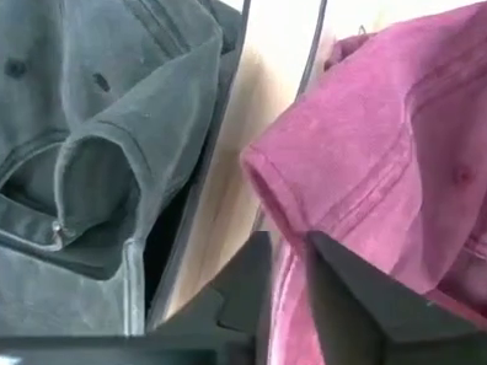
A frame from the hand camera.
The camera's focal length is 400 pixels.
Q1. Would denying that the maroon hat at pixel <482, 149> is to the left of the dark grey hat at pixel <14, 125> be a mistake?
A1. No.

Q2. Someone sees this photo directly on a screen. Which half, right or left, should they look at to find the dark grey hat at pixel <14, 125>?
A2. Left.

